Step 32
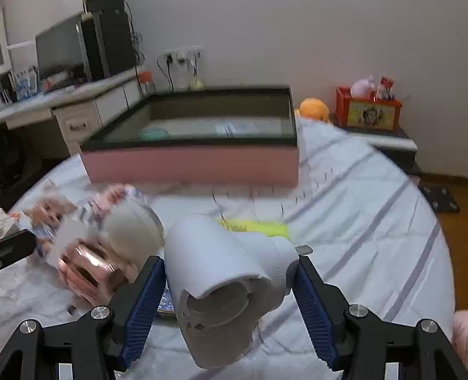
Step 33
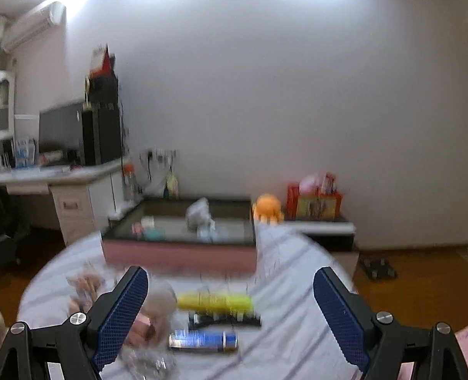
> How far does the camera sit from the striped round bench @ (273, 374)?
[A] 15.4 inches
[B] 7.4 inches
[B] 7.4 inches
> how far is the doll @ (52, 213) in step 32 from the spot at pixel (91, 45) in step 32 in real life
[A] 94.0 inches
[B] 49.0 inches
[B] 49.0 inches
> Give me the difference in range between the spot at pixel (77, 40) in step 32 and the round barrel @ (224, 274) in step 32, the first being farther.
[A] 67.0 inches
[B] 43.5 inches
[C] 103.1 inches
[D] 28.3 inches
[B] 43.5 inches
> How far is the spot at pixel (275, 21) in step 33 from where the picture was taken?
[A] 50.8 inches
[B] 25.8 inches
[A] 50.8 inches
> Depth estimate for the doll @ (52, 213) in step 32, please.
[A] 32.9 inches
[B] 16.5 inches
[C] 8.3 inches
[C] 8.3 inches
